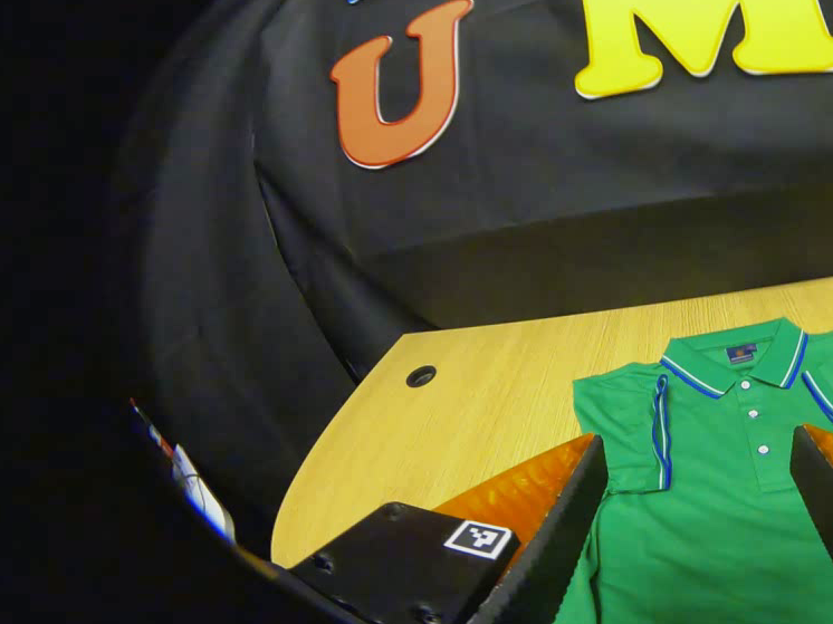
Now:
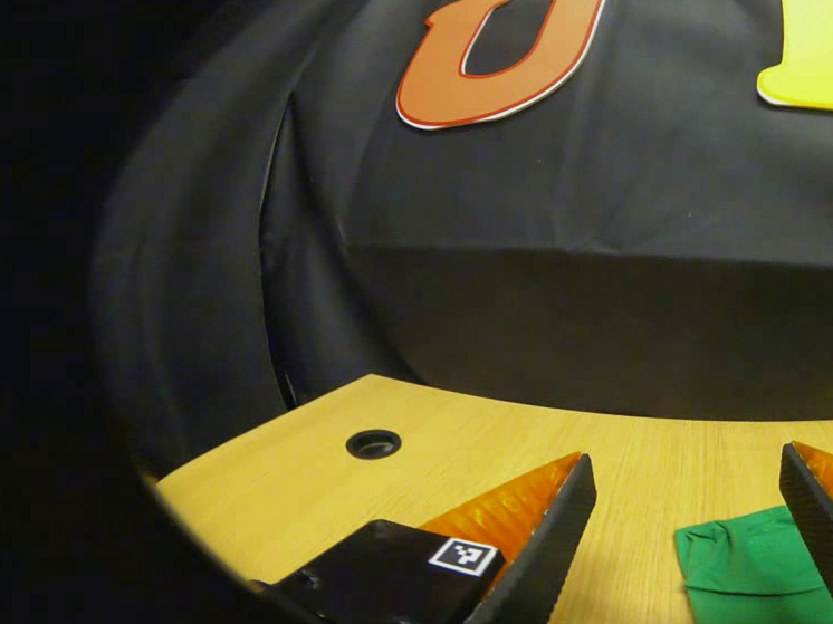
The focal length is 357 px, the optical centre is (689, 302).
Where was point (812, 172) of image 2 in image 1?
[621, 143]
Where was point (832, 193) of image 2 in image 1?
[638, 154]
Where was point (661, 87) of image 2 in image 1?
[513, 109]
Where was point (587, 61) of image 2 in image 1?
[461, 96]
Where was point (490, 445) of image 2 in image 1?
[484, 349]
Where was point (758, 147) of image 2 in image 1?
[582, 136]
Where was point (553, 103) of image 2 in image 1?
[449, 132]
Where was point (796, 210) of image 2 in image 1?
[614, 172]
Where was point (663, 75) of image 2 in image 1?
[512, 99]
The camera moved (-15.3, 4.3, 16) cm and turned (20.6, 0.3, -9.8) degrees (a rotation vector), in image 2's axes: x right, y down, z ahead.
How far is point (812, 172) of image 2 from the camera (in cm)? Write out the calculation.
Same point in image 1: (621, 143)
Lens distortion: too large to triangulate
Depth by eye: about 25.8 cm
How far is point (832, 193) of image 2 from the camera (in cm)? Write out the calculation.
Same point in image 1: (638, 154)
Lens distortion: too large to triangulate
Depth by eye: about 25.9 cm
